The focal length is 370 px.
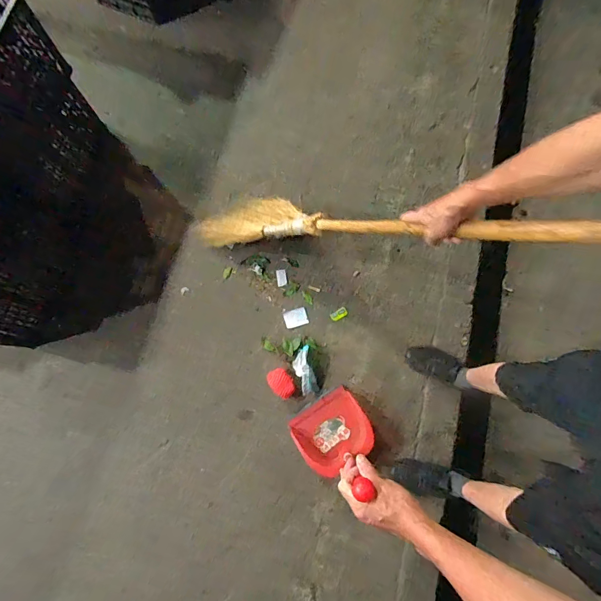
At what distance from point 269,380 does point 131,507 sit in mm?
625

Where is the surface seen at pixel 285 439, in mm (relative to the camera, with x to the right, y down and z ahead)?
(-51, 491, 1294)

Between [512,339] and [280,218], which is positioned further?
[512,339]

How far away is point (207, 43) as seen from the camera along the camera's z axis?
1.739m

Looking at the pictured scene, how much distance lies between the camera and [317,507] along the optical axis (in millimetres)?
1235

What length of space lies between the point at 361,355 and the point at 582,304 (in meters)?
0.964

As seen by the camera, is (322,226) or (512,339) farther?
(512,339)

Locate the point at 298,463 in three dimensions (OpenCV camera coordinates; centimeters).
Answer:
(-0.6, 57.2, 129.2)

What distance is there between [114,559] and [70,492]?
0.264 m

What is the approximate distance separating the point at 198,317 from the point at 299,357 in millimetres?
398

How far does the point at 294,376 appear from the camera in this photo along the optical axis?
129.9 centimetres

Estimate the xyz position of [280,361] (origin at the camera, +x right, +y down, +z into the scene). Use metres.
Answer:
(-0.070, 0.219, 1.323)

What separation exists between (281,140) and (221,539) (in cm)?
151.5

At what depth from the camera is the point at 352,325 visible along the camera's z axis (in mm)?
1383

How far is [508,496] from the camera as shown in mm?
924

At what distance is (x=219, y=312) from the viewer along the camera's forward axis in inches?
53.76

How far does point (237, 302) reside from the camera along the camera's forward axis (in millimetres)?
1392

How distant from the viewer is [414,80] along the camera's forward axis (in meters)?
1.600

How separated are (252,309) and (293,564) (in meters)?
0.876

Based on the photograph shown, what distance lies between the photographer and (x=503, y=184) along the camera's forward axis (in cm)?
50.9

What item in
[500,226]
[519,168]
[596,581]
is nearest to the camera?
[519,168]

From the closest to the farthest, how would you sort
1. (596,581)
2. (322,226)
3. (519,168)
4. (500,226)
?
(519,168), (500,226), (596,581), (322,226)
